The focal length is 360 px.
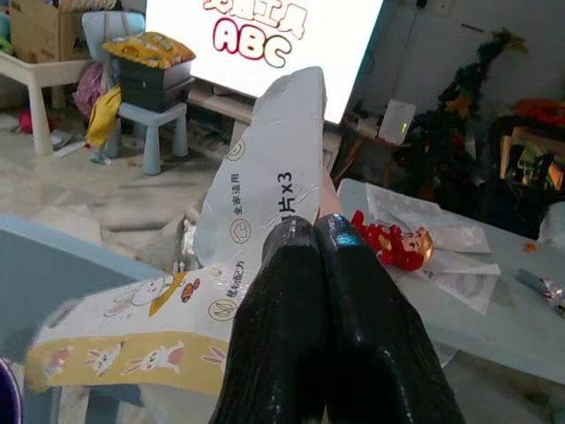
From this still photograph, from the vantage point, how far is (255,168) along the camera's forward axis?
0.141m

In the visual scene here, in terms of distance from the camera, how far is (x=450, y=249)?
91.9 centimetres

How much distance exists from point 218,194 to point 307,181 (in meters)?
0.048

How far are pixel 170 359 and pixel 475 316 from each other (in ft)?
2.630

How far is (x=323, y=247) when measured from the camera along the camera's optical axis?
80 mm

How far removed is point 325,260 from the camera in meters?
0.075

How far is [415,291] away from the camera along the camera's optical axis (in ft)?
2.500

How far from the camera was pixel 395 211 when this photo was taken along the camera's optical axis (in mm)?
1003

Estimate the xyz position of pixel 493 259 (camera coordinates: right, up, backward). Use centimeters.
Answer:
(55.6, -14.5, -94.4)

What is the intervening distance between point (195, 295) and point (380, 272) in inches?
2.82

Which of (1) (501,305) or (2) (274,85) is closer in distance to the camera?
(2) (274,85)

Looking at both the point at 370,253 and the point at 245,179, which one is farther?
the point at 245,179

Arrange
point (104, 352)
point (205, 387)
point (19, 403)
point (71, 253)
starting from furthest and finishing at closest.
point (71, 253)
point (19, 403)
point (104, 352)
point (205, 387)

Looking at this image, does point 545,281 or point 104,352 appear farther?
point 545,281

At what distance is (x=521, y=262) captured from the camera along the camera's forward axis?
38.05 inches

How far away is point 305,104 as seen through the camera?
14.2 centimetres

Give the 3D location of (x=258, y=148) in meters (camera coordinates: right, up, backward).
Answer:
(-0.010, 0.023, -0.145)

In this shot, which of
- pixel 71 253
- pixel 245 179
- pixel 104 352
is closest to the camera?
pixel 104 352

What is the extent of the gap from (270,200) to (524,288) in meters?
0.972

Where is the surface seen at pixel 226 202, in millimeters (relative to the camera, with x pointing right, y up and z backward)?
(-23, 1, -150)

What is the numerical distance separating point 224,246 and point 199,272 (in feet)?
0.049

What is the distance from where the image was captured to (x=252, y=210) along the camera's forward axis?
137 mm
